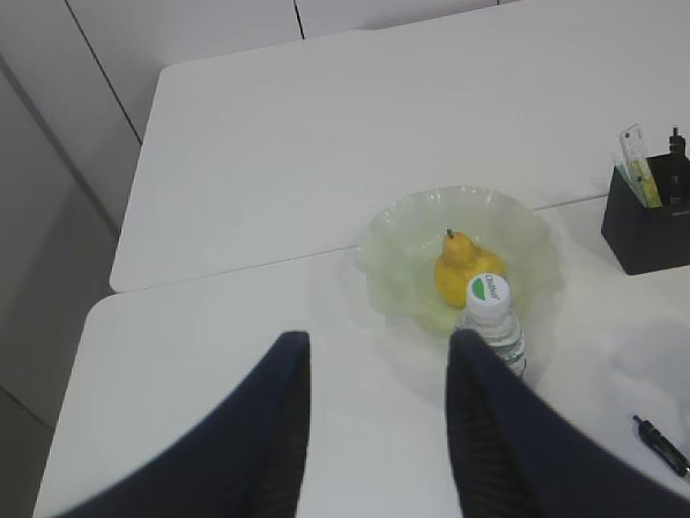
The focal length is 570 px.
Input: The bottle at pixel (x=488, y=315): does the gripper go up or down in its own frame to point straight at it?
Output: down
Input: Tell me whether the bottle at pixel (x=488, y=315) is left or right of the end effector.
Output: right
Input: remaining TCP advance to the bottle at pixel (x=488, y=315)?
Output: approx. 10 in
